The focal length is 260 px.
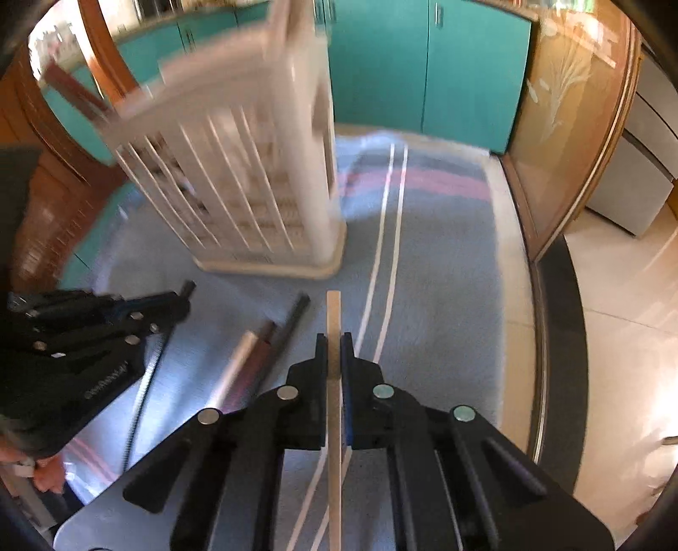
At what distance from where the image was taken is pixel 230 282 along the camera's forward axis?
0.196m

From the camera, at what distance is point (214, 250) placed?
188 millimetres

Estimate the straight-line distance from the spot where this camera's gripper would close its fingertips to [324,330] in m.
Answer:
0.039

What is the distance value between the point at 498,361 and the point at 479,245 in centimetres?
8.9

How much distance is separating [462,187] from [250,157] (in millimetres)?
188

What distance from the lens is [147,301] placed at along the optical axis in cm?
11.6

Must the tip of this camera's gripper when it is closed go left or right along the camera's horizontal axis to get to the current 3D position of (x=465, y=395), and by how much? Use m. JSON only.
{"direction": "right", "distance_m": 0.076}

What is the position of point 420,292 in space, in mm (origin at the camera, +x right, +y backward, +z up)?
(57, -169, -11)

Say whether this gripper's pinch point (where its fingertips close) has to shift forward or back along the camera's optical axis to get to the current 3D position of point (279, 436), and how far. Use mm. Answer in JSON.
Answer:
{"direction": "back", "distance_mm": 70}

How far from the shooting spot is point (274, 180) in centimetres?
12.3

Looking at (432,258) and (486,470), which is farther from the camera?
(432,258)

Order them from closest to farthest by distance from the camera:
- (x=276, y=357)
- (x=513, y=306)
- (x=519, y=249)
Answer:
(x=276, y=357)
(x=513, y=306)
(x=519, y=249)

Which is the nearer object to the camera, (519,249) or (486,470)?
(486,470)

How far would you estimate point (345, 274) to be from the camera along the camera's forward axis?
187 millimetres

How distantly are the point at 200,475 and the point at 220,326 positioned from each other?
0.145 metres

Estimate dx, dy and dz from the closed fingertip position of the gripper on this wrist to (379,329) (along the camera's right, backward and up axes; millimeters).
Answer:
(26, -32, 2)

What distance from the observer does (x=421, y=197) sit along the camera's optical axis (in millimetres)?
210

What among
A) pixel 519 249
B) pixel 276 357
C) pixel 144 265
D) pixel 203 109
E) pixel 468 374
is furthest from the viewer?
pixel 519 249

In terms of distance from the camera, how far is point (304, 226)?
152mm

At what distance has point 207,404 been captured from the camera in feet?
0.471

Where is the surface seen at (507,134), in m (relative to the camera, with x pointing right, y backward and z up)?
(0.792, -0.875, 0.650)

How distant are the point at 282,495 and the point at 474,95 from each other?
1.285m

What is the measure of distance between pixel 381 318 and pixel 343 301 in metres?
0.028

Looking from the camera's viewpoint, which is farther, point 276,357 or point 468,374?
point 276,357

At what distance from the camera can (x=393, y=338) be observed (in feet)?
0.513

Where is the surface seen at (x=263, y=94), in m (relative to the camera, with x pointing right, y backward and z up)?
(-0.028, -0.080, 0.070)

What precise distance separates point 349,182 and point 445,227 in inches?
3.89
